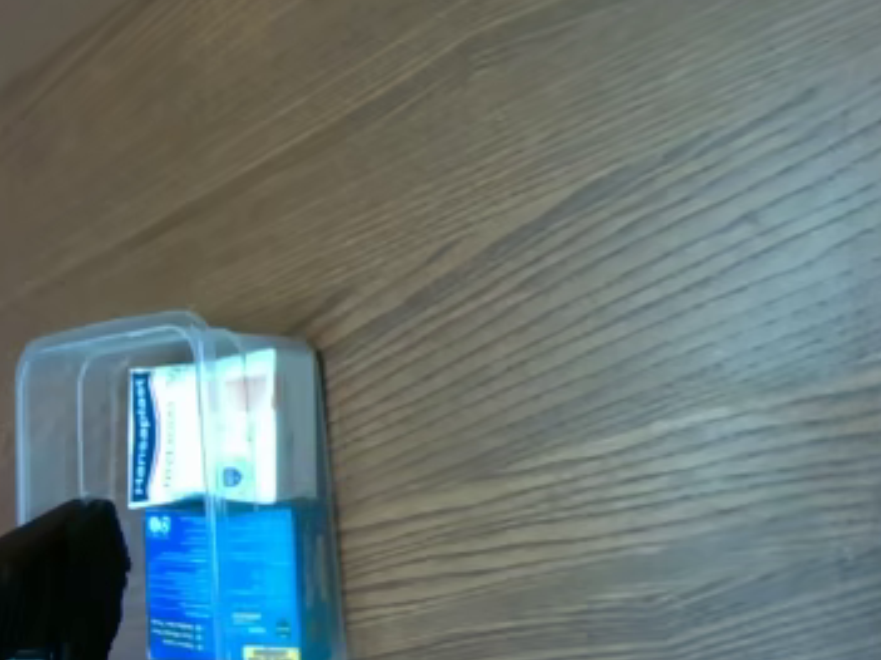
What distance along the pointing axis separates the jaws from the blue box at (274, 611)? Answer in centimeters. approximately 22.6 centimeters
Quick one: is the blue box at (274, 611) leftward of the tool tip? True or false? true
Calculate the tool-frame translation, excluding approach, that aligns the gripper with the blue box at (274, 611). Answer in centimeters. 11.6 centimeters left / 26.8 centimeters down
